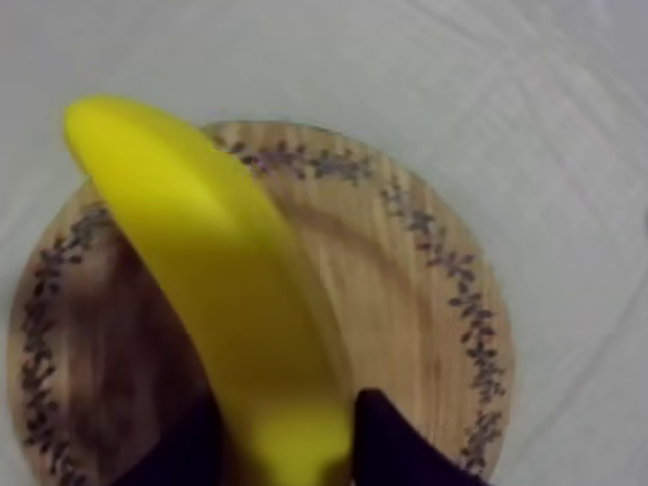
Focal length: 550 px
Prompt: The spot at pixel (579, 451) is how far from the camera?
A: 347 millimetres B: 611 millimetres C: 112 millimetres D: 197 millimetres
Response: A

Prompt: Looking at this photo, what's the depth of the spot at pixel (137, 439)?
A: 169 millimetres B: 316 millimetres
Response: B

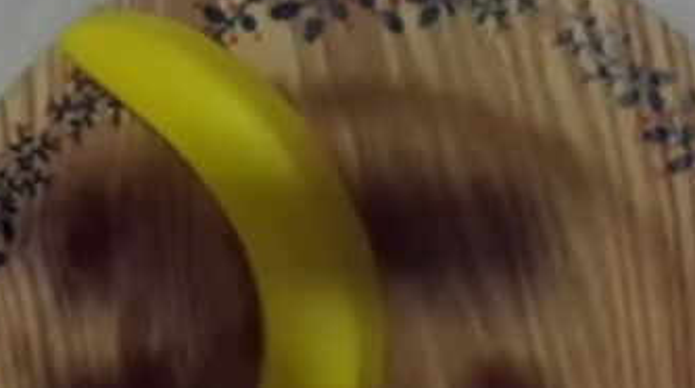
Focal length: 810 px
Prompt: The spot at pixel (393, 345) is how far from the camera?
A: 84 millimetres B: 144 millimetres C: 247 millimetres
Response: C

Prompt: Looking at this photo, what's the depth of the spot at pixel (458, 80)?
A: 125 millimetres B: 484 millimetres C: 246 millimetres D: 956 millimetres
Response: C

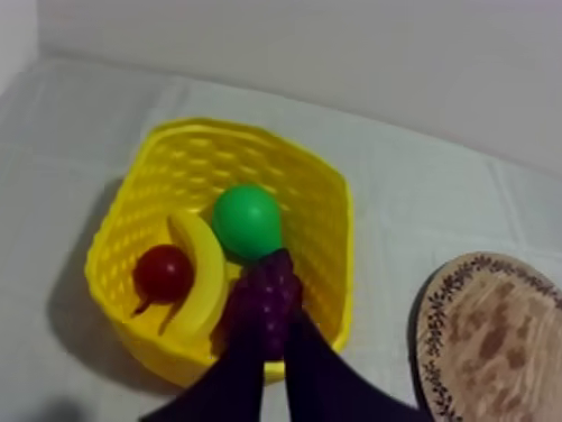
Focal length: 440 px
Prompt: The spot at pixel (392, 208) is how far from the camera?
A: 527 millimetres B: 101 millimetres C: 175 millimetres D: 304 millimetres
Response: A

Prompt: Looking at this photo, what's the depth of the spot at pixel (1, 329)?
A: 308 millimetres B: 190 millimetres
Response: A

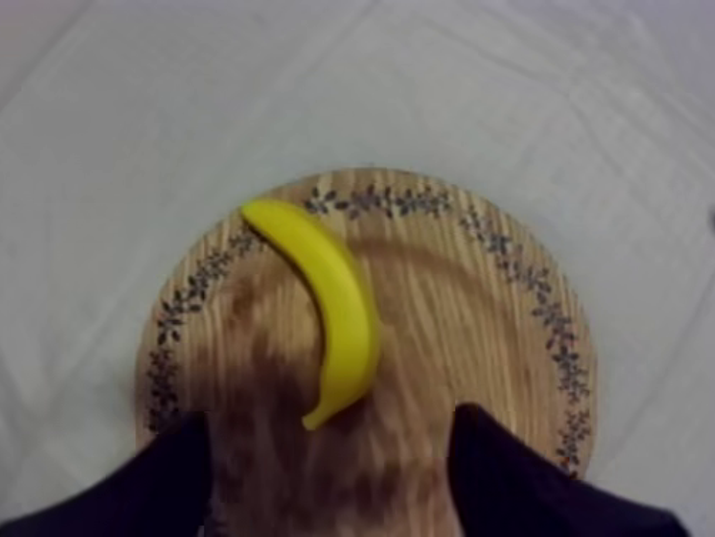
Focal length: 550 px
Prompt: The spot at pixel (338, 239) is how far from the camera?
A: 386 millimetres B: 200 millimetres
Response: A

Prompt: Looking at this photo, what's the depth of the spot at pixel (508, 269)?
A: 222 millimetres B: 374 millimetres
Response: B

